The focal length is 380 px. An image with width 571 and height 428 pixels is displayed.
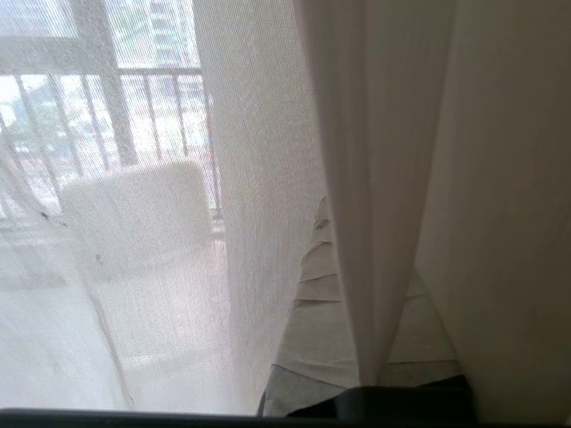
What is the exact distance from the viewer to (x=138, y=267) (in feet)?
5.442

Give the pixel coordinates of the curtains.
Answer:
(389, 148)

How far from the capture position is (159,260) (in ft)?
5.548

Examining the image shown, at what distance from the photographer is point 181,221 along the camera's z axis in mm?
1722

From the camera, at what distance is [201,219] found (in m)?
1.754

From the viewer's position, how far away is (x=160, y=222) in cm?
169.0

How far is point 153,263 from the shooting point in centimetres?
168.5
